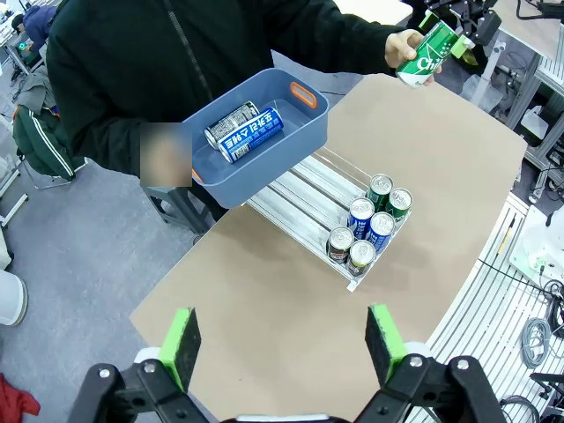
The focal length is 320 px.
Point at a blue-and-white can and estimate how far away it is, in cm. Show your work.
Position in the image: (250, 137)
Edges: (222, 153), (279, 114)
Size in the image = sqrt((279 - 222)^2 + (153 - 114)^2) = 69 px
True size: about 13.5 cm
Distance = focal length * true size / size in the image = 320 * 13.5 / 69 = 62.6 cm
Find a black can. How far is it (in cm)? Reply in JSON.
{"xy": [231, 125], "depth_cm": 61.4}
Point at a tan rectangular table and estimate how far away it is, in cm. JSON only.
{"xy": [264, 292], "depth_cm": 73.6}
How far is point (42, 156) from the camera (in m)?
1.662
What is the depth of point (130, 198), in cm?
196.6
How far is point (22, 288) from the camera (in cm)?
166.6
